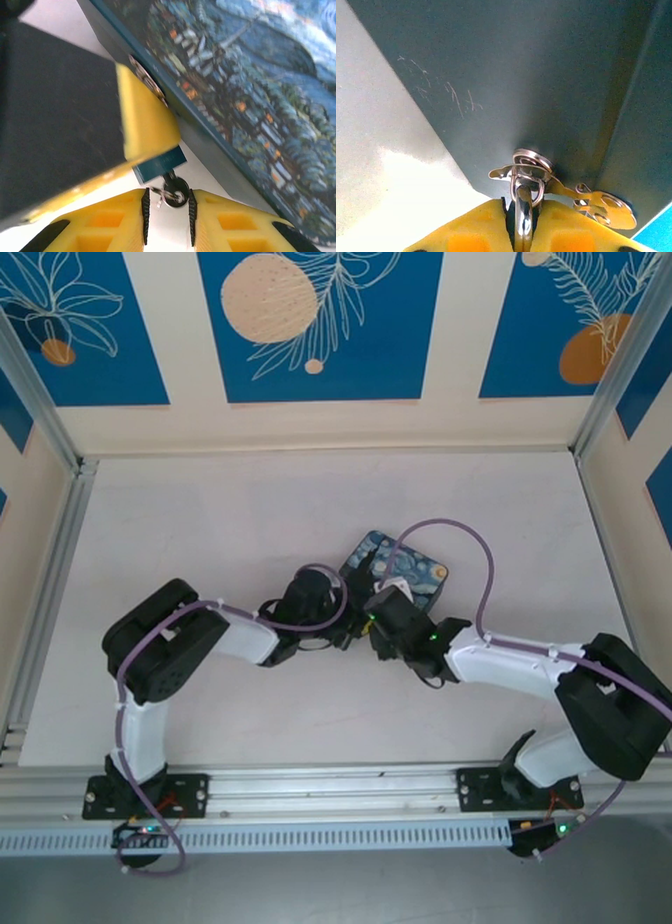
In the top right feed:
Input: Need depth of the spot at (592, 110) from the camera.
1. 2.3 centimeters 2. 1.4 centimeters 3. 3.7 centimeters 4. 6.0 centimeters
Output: 4
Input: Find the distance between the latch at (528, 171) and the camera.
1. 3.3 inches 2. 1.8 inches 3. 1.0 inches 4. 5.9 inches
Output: 1
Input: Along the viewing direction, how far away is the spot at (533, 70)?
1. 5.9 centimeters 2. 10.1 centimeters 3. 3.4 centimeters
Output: 1
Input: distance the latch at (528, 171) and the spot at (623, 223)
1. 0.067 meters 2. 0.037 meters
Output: 2
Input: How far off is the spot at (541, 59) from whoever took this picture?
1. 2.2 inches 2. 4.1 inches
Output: 1
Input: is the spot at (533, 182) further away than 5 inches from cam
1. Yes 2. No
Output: 2
